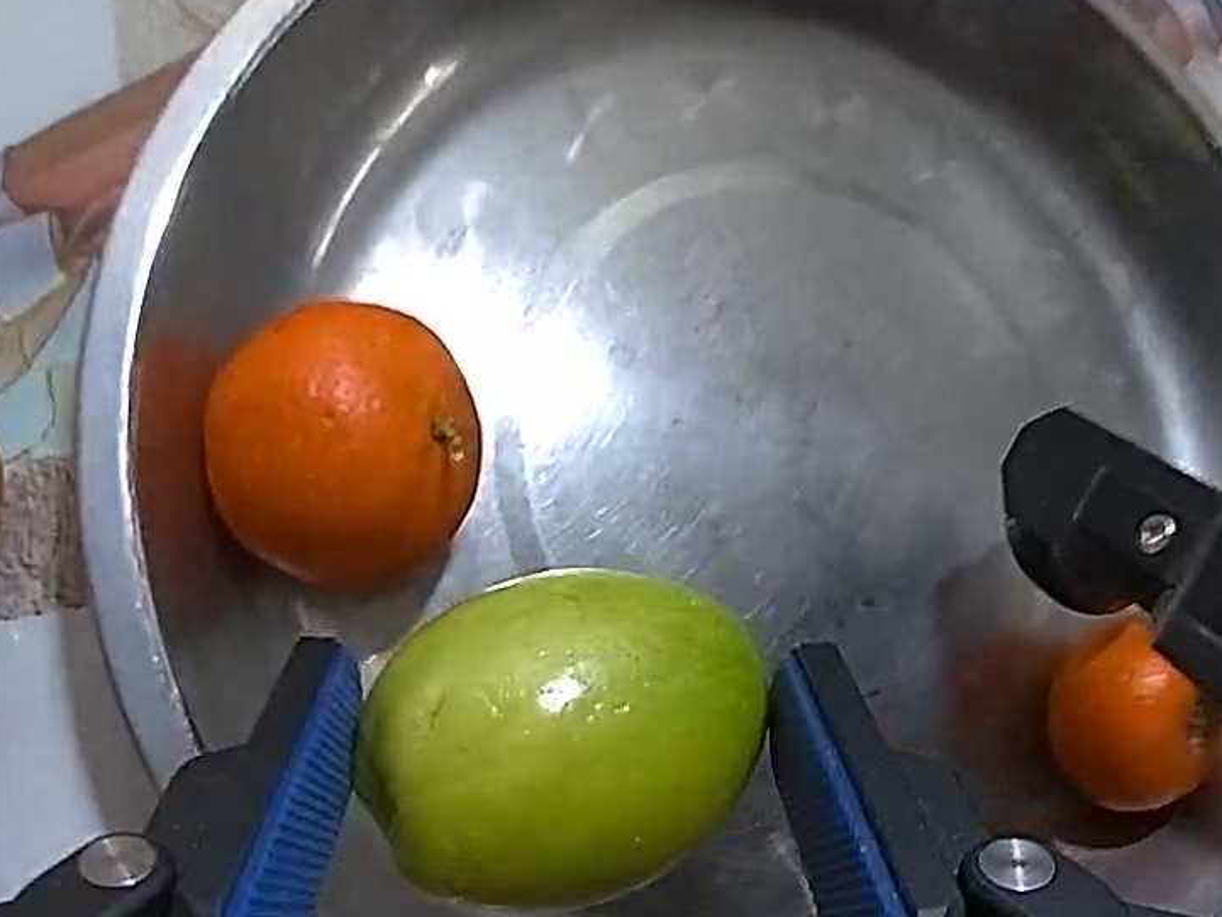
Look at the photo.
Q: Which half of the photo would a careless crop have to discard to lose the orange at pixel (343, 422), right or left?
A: left
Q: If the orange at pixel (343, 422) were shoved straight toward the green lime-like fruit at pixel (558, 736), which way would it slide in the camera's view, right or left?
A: right
